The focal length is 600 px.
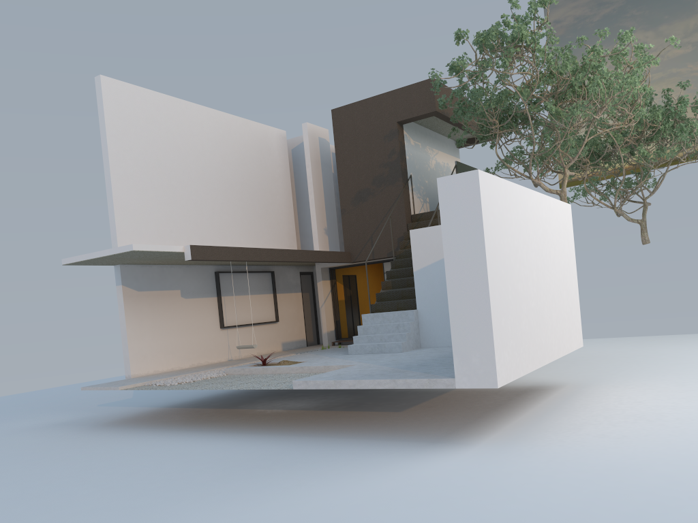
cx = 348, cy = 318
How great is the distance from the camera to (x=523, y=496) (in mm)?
4875

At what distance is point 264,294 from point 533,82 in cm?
764

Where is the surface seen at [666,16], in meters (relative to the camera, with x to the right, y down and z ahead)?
(10.92, -10.39, 20.66)

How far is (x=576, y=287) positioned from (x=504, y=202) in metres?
3.48

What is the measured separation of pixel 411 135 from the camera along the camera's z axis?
564 inches

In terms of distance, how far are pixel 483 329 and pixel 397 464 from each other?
67.6 inches

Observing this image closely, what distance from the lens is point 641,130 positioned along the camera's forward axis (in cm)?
1576

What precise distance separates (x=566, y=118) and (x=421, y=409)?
19.2 feet

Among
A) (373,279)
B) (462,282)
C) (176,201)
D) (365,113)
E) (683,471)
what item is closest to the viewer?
(683,471)

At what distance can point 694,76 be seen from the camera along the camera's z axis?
20.2 meters

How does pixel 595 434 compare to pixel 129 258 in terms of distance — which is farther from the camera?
pixel 129 258

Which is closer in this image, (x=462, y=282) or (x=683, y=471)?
(x=683, y=471)

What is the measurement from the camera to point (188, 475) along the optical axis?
6.55 metres

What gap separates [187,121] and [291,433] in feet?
26.7

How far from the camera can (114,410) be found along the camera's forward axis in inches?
483

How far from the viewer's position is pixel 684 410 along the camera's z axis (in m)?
7.39

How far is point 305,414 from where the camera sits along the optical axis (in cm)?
972

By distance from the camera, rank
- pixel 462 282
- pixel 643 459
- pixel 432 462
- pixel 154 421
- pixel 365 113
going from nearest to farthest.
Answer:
pixel 643 459, pixel 432 462, pixel 462 282, pixel 154 421, pixel 365 113

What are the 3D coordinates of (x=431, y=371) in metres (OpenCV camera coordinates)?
(1.04, 0.67, 7.59)

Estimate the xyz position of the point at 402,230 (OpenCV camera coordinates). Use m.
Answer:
(1.23, -2.02, 13.85)

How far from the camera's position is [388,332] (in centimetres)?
1138

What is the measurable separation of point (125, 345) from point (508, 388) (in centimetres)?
716

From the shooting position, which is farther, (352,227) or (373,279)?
(373,279)
